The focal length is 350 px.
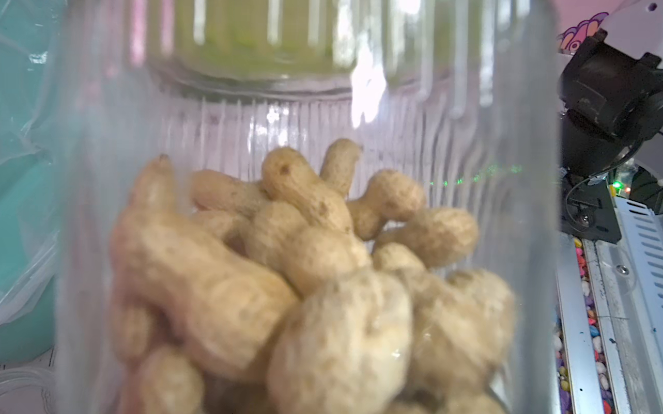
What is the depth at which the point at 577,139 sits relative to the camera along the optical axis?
401 mm

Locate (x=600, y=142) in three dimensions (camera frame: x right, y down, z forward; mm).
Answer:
(279, -67, 389)

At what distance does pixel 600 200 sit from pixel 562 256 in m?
0.09

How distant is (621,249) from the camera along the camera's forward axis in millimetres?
404

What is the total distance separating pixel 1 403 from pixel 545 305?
0.46 m

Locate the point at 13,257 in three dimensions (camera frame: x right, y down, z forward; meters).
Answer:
(-0.188, 0.028, 0.194)

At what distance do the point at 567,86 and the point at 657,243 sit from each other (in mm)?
185

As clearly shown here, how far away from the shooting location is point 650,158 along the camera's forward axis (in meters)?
0.49

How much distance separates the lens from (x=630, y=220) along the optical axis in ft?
1.41

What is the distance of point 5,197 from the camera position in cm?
17.2

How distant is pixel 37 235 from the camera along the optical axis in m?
0.19

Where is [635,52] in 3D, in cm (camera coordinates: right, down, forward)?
(26.6, -12.9, 31.9)

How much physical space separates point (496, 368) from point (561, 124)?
1.393 ft

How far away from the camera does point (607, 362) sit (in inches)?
13.14

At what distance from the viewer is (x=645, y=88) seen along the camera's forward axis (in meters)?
0.32

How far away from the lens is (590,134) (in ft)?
1.29
